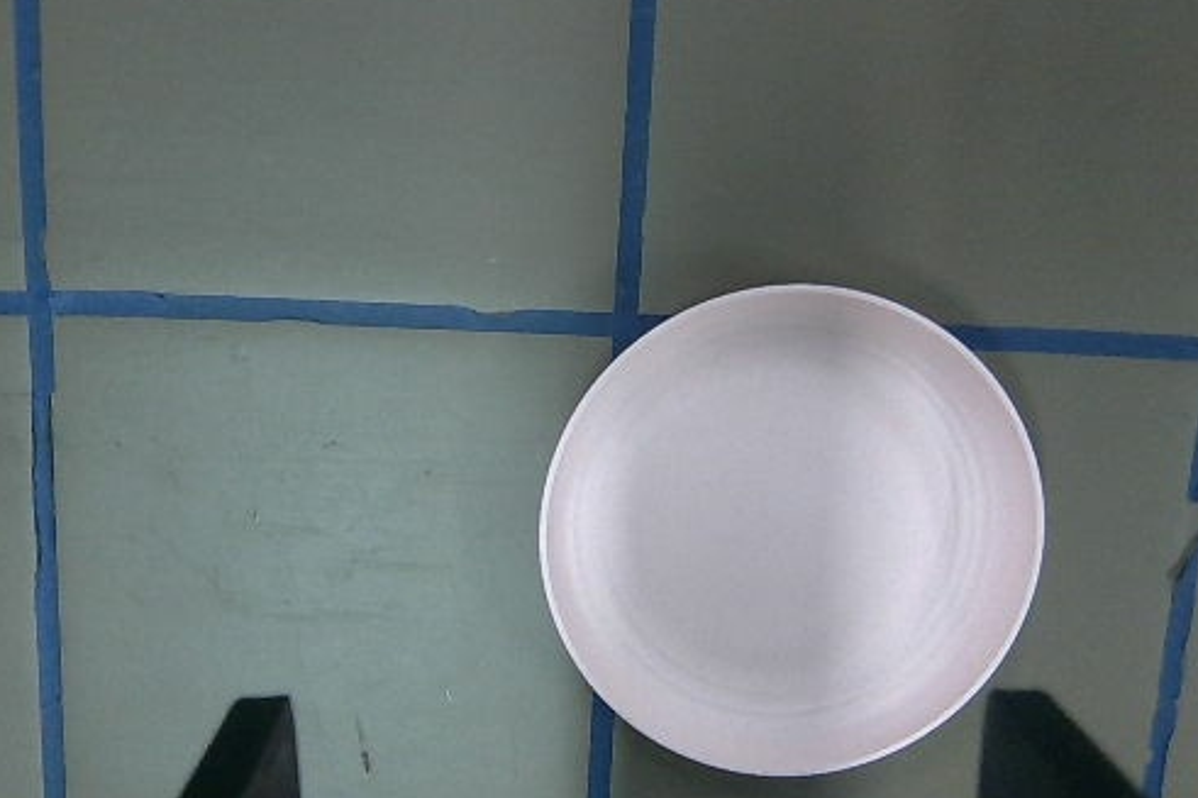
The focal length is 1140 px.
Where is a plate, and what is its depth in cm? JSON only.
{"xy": [794, 530], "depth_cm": 47.0}
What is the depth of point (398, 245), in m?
0.457
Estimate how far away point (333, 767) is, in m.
0.496
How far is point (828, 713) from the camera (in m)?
0.477
